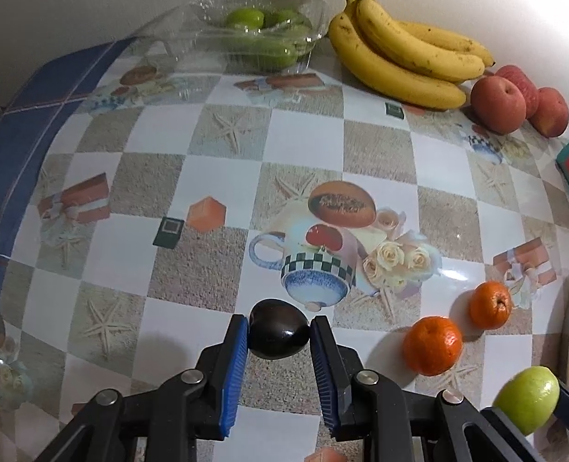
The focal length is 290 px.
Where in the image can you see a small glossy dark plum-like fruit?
[277,334]

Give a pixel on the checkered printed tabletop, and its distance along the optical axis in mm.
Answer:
(304, 138), 242 mm

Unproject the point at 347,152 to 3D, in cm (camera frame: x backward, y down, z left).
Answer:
(-23.7, -6.8, -5.5)

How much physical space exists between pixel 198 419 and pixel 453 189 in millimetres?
259

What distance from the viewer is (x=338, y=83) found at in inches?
11.11

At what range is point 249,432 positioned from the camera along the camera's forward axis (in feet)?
0.50

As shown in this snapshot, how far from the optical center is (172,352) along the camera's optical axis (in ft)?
0.56

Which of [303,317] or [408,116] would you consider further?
[408,116]

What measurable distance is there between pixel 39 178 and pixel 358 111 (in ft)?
1.13

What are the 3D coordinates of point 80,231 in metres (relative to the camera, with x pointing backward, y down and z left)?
(-0.204, -0.002, 0.178)

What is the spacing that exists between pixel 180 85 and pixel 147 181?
5.13 inches

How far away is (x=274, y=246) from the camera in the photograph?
0.20 meters

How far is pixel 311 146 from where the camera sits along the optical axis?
0.781 feet

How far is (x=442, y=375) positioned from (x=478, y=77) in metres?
0.31

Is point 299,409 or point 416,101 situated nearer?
point 299,409

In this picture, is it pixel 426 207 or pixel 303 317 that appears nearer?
pixel 303 317

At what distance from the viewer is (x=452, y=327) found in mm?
150

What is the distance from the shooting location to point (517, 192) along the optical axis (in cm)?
23.3

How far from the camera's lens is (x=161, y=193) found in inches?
8.60
